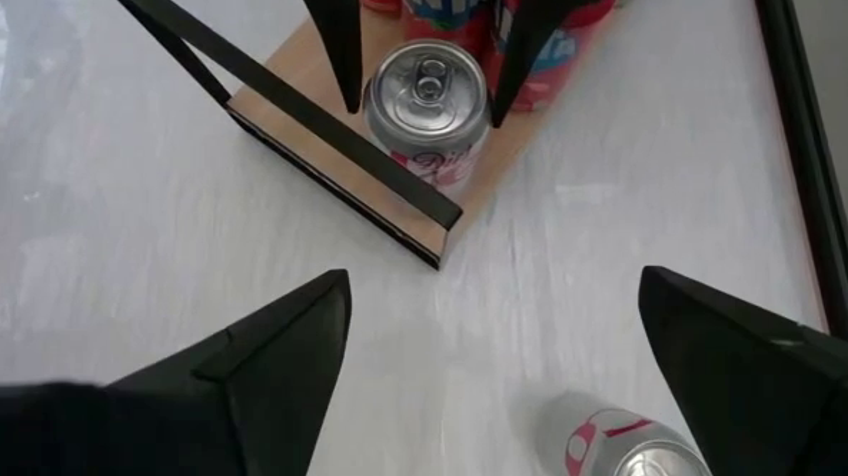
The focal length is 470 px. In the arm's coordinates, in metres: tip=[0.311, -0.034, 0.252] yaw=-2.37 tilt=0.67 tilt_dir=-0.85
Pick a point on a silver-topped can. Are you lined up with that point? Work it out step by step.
Silver-topped can: pixel (426, 106)
Going straight down, the gripper lands at: (448, 349)
Gap right in the image ≈ -0.018 m
Gap up in the image ≈ 0.104 m
Image right, in the arm's axes = (cos(yaw), sin(yaw)) = (cos(-2.37), sin(-2.37)) = (-0.717, -0.697)
Image up, in the arm's axes = (-sin(yaw), cos(yaw)) = (0.697, -0.717)
Move = gap right · image right + gap up · image up = -0.018 · (-0.717, -0.697) + 0.104 · (0.697, -0.717) = (0.085, -0.062) m
New position = tip + move = (0.311, -0.034) + (0.085, -0.062) = (0.396, -0.096) m
Length of the move = √(0.085² + (-0.062)²) = 0.105 m
Lined up (within 0.02 m)? 0.105 ≥ 0.02, so no
